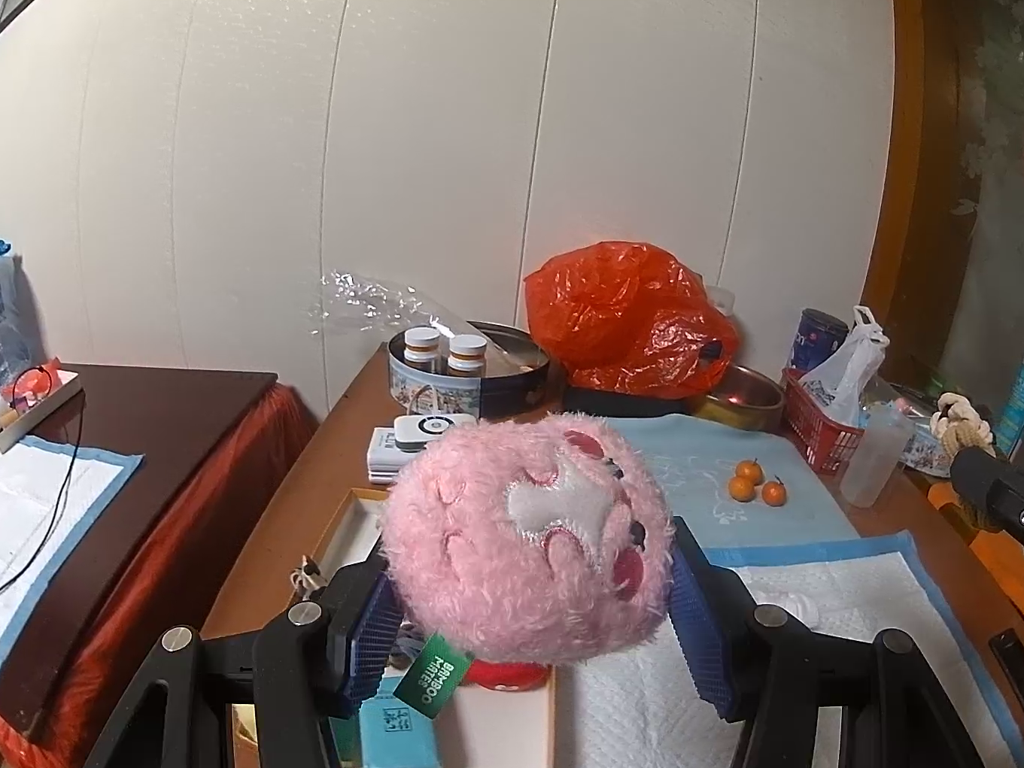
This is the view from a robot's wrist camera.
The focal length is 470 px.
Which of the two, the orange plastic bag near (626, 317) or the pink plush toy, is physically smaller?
The pink plush toy.
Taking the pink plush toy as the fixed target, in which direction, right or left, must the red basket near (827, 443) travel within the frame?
Left.
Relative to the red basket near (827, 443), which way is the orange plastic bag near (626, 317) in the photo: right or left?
Left.
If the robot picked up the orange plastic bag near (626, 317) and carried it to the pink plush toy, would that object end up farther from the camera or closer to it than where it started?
Closer.
